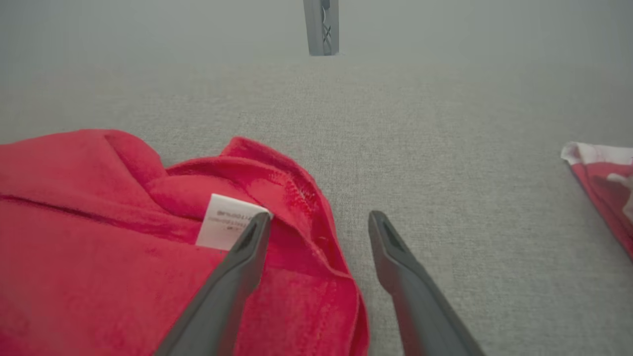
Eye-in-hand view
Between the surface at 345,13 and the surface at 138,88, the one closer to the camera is the surface at 138,88.
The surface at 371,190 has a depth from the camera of 15 cm.
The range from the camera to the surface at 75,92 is 29 cm.
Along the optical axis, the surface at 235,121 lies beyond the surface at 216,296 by 15 cm.
